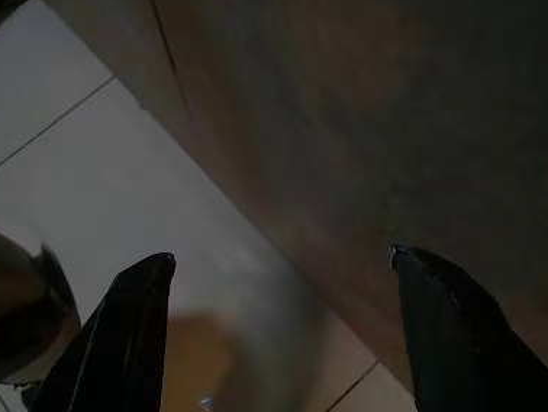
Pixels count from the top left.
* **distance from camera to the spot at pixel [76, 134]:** 32.9 in
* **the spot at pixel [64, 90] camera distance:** 33.9 in
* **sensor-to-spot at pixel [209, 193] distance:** 31.3 in
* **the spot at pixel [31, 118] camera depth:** 33.4 in
